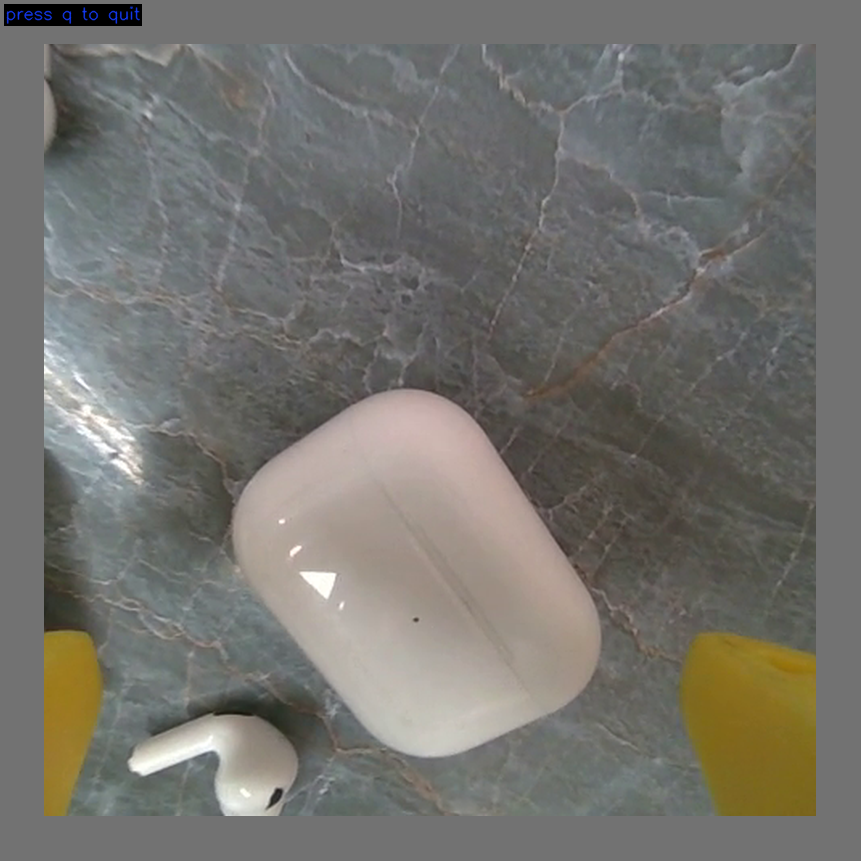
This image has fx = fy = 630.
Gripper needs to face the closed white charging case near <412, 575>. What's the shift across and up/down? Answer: Shift it 0.1 inches right and 0.5 inches up.
